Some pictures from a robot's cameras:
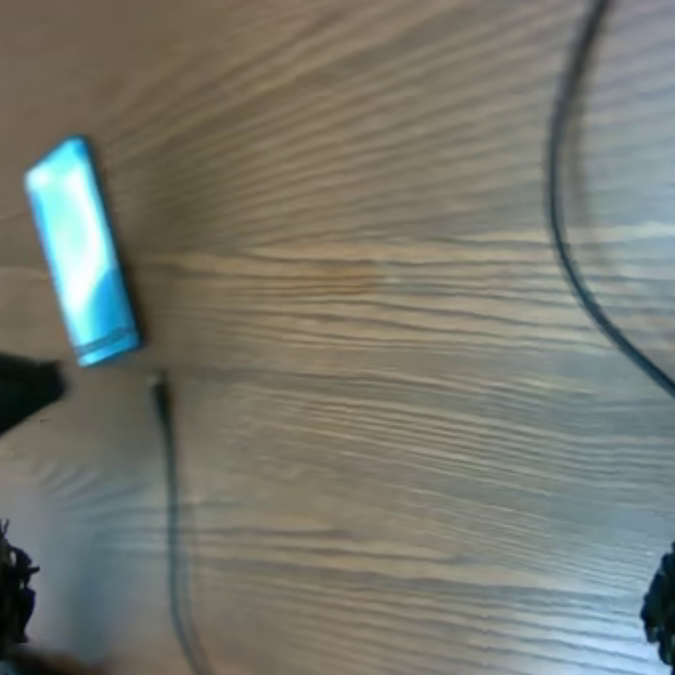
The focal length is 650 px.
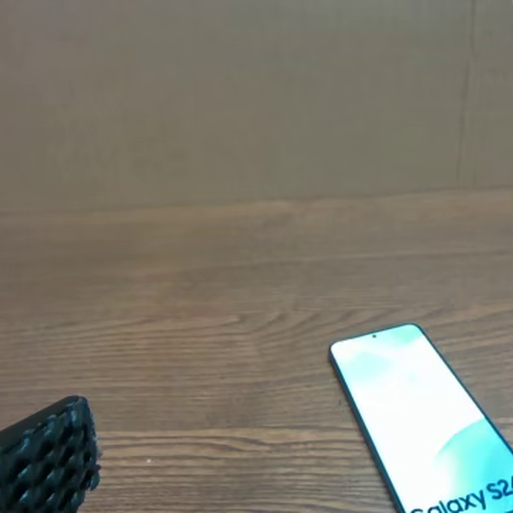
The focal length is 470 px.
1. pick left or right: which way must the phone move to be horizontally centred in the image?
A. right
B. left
B.
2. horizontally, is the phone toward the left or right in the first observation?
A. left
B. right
A.
